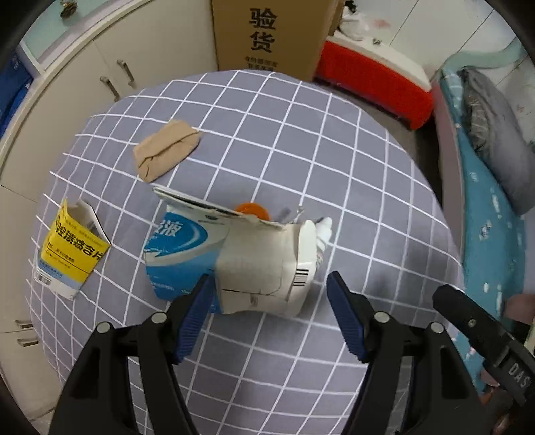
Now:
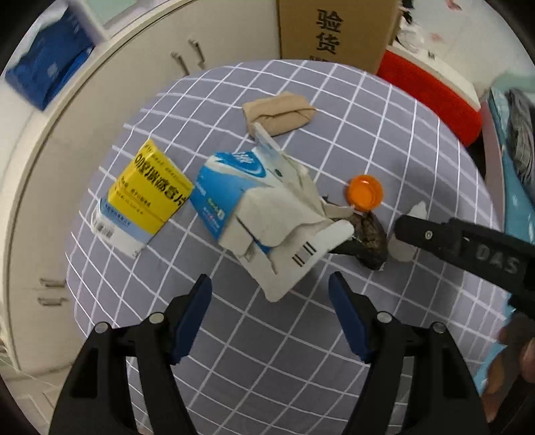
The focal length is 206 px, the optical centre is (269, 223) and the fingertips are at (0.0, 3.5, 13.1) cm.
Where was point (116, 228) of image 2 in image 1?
[52, 279]
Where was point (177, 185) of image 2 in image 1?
[92, 244]
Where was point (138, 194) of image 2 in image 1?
[62, 252]
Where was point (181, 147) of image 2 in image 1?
[90, 193]
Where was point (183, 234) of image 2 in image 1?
[100, 279]
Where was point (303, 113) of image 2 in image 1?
[187, 141]
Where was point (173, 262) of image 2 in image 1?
[98, 303]
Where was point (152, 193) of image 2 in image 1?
[73, 251]
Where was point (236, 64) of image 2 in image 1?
[139, 91]
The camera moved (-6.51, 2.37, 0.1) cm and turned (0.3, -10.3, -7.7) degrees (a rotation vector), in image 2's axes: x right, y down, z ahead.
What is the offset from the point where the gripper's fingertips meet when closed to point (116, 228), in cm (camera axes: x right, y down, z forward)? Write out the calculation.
Match in image 1: (52, 279)
Lens distortion: too large to triangulate
Depth ≈ 14.2 cm
Right of the camera ≈ -13.2 cm
Down from the camera ≈ 0.4 cm
Offset = (right, down, depth) − fingertips = (-13.2, 0.4, 14.2) − (0.0, 3.5, 13.1) = (-13.2, -3.1, 1.1) cm
Would closing now pinch that exact spot? no
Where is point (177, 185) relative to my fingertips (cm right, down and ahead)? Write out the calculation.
Match in image 1: (92, 244)
Lens distortion: too large to triangulate
Depth ≈ 15.4 cm
Right of the camera ≈ -7.5 cm
Down from the camera ≈ -3.1 cm
Offset = (right, down, depth) − fingertips = (-7.5, -3.1, 15.4) − (0.0, 3.5, 13.1) = (-7.5, -6.6, 2.3) cm
Would closing now pinch that exact spot? no
